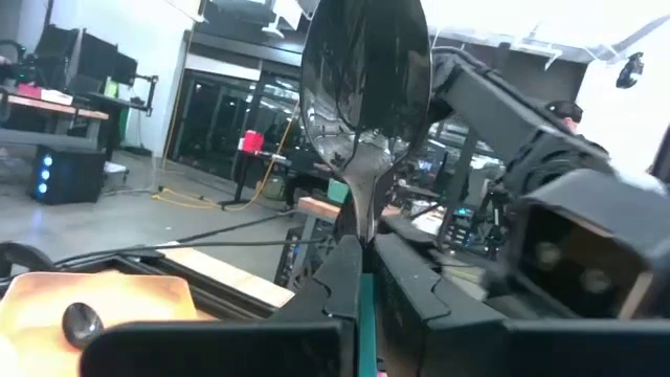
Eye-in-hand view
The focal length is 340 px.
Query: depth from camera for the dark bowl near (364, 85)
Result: ~10.1 cm
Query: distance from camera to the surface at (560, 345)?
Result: ~3.5 cm
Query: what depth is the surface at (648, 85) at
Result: ~318.4 cm
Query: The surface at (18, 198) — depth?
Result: ~290.9 cm
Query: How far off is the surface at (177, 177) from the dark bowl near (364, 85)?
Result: ~524.5 cm
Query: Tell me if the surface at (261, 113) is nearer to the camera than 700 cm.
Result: yep
